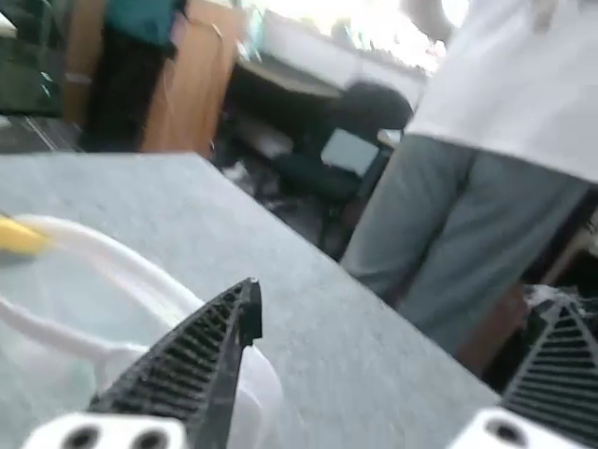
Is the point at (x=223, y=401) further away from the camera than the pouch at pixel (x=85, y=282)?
No.

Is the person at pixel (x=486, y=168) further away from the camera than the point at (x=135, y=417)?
Yes.

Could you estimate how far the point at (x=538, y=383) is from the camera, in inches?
3.6 inches.

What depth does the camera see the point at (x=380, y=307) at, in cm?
58.2 centimetres.

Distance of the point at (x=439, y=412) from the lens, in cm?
45.0 centimetres.

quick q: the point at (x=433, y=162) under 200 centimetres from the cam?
Yes.

